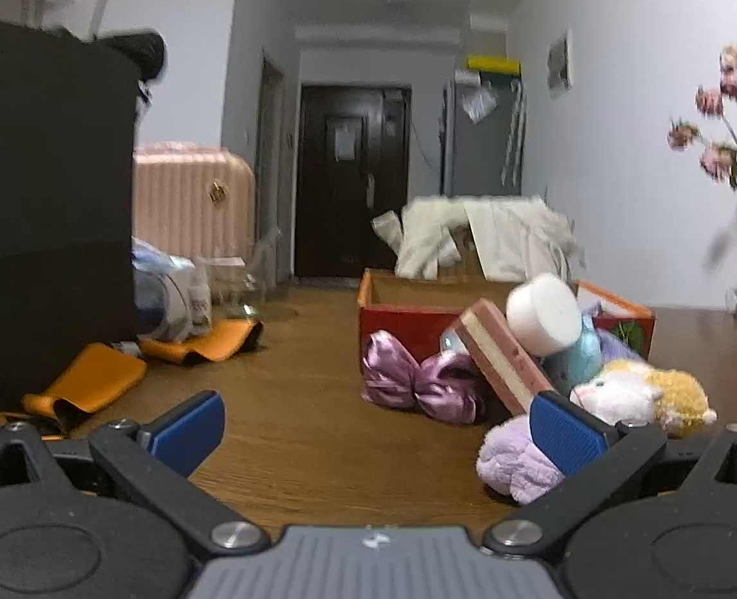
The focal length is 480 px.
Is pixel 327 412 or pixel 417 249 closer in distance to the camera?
pixel 327 412

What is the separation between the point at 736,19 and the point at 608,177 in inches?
39.03

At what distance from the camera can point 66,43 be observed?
327 mm

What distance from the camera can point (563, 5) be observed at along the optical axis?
6.974ft

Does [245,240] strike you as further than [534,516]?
Yes

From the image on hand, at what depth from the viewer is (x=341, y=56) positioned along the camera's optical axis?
465.5cm

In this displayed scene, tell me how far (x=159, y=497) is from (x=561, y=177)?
263.1 cm

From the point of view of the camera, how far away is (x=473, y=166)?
10.463 ft

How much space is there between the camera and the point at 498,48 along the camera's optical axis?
3526 mm

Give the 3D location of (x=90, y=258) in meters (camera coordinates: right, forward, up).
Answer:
(-0.276, 0.419, 0.037)

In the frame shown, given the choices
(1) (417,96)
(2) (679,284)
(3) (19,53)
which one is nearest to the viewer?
(3) (19,53)

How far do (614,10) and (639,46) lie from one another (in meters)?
0.30

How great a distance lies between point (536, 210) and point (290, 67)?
3810mm

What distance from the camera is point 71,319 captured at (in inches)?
15.62

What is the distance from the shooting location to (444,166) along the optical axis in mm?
3219

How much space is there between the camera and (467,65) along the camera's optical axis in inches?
125.32

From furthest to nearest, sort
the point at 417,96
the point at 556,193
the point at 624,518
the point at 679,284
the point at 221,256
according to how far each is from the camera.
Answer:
the point at 417,96, the point at 556,193, the point at 679,284, the point at 221,256, the point at 624,518

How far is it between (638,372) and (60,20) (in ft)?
13.22

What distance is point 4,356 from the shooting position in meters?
0.31

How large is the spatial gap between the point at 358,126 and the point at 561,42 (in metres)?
2.91

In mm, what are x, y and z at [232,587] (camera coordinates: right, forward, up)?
(-17, 49, -35)

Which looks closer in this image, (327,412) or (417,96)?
(327,412)

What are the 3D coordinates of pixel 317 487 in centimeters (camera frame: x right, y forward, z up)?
(-3.2, 28.5, -11.8)
